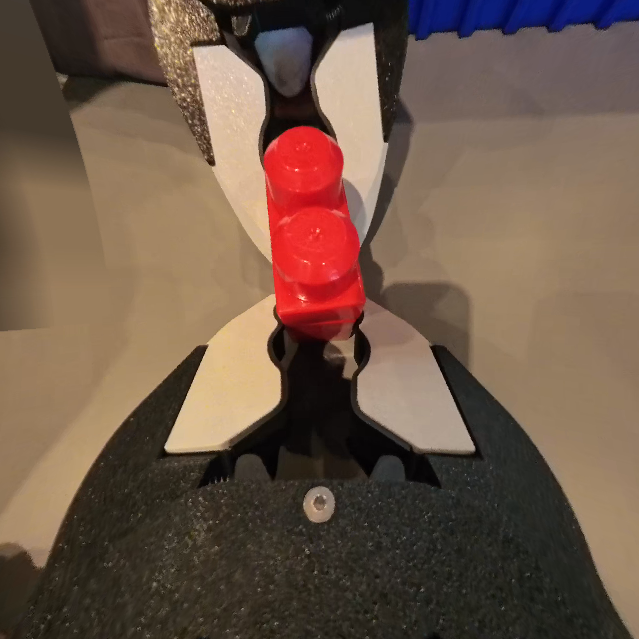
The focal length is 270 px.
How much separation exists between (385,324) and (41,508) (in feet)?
0.630

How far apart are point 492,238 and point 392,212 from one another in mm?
60

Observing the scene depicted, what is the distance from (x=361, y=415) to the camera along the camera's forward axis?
6.9 centimetres

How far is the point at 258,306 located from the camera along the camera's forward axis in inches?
4.53

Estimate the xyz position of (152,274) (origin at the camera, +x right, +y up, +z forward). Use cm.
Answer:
(-10.4, 2.8, 16.8)

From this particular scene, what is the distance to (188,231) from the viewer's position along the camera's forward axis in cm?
17.5

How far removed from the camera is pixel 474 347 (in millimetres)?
141

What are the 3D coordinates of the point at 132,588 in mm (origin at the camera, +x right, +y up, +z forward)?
(-27, -39, 39)

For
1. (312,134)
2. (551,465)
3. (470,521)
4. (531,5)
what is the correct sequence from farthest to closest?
(531,5)
(551,465)
(312,134)
(470,521)

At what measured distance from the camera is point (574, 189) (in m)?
0.161

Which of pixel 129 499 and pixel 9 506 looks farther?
pixel 9 506

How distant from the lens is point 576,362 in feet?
0.442

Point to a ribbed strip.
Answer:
(518, 17)

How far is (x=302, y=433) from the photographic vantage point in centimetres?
13.6

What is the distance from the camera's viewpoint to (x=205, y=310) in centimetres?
15.9

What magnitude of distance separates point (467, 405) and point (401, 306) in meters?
0.084

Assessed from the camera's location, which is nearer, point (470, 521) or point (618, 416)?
point (470, 521)

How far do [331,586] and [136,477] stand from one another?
0.044 meters
